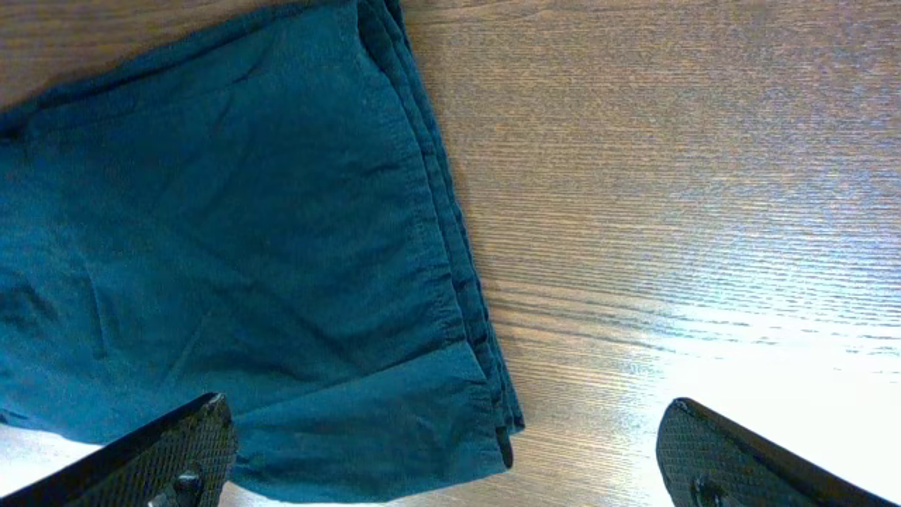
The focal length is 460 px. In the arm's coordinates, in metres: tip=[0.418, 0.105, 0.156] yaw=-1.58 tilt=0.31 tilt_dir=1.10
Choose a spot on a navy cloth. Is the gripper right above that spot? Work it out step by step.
Navy cloth: at (235, 258)
Spot straight below the gripper: (532, 232)
Offset right in the image ≈ -0.187 m
Offset up in the image ≈ -0.029 m
Image right, in the arm's axes = (cos(yaw), sin(yaw)) = (cos(-1.58), sin(-1.58)) = (-0.009, -1.000)
Image up, in the arm's axes = (-sin(yaw), cos(yaw)) = (1.000, -0.009)
Move = offset right * image right + offset up * image up = -0.187 * (-0.009, -1.000) + (-0.029) * (1.000, -0.009) = (-0.027, 0.187) m
Target = tip + move = (0.418, 0.105) + (-0.027, 0.187) = (0.391, 0.292) m
Distance to move = sqrt((-0.027)^2 + 0.187^2) = 0.189 m
Lined up (within 0.02 m)? 0.189 >= 0.02, so no
